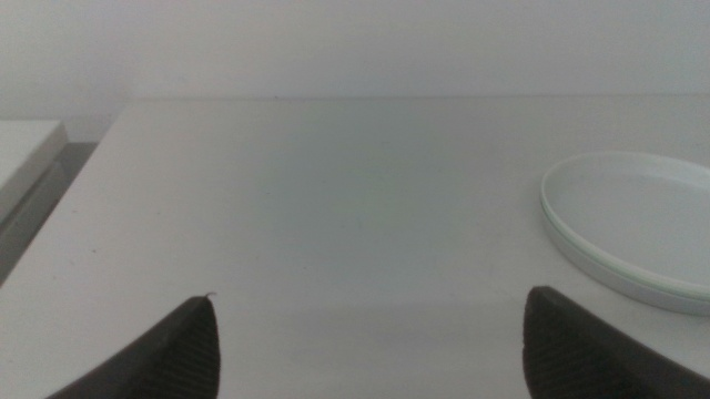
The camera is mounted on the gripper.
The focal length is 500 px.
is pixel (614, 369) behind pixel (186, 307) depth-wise No
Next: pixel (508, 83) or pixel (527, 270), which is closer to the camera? Pixel (527, 270)
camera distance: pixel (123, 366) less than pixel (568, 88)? Yes
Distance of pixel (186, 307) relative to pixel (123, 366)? 1.0in
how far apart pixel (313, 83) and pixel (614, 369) 22.1in
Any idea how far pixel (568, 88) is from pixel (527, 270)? 14.7in
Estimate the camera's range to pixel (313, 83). 24.0in
